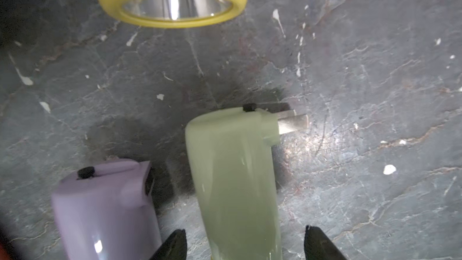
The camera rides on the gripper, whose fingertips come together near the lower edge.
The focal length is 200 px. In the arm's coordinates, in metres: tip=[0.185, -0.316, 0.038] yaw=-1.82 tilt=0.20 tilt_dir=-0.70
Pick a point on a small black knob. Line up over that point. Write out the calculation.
Small black knob: pixel (85, 172)
Where the gripper would land: (246, 241)
Error right in the picture ≈ -0.072 m
Error up in the picture ≈ 0.033 m
Picture right, in the arm's axes = (cos(yaw), sin(yaw)) = (cos(-1.82), sin(-1.82)) = (-0.247, -0.969)
Picture up, in the arm's axes = (-sin(yaw), cos(yaw)) = (0.969, -0.247)
Move = error right × picture right + error up × picture up = -0.072 × (-0.247, -0.969) + 0.033 × (0.969, -0.247) = (0.050, 0.062) m
New position = tip + move = (0.185, -0.316) + (0.050, 0.062) = (0.235, -0.254) m
Distance to move = √(0.050² + 0.062²) = 0.080 m
Already lined up (within 0.02 m)? 0.080 ≥ 0.02, so no
